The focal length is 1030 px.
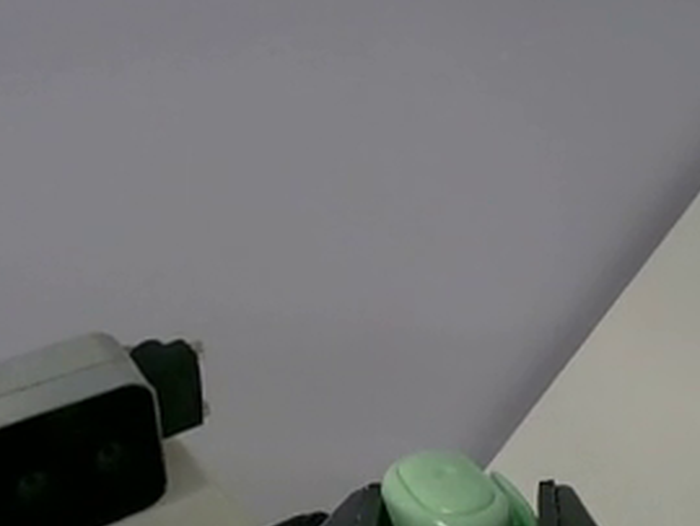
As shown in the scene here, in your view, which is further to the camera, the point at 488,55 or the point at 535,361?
the point at 535,361

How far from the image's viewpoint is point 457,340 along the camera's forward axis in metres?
0.743

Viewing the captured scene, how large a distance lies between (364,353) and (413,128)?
16.2cm

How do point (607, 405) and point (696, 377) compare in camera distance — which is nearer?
point (696, 377)

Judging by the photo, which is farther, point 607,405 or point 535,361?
point 535,361

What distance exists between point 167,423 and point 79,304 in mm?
453

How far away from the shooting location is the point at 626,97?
0.712 m

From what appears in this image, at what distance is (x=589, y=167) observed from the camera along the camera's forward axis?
0.722 m

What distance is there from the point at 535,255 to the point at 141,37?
0.972 ft

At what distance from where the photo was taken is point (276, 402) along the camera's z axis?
736 millimetres

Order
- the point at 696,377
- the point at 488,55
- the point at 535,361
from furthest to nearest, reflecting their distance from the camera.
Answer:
1. the point at 535,361
2. the point at 488,55
3. the point at 696,377

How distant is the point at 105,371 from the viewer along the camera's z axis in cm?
24.5

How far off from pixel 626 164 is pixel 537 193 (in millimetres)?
68

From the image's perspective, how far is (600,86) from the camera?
0.708 m

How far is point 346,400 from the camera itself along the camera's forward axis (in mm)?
743

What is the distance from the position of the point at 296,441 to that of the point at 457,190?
0.214 m

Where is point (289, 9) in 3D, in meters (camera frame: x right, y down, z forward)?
(-0.035, -0.156, 0.667)

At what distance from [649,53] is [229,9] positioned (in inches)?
11.07

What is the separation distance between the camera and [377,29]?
2.224ft

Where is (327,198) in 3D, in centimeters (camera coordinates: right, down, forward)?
(-1.3, -4.2, 70.2)

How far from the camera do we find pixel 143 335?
70.6 cm

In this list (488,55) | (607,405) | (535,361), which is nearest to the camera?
(607,405)

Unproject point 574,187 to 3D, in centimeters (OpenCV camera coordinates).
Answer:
(16.0, -5.3, 72.4)
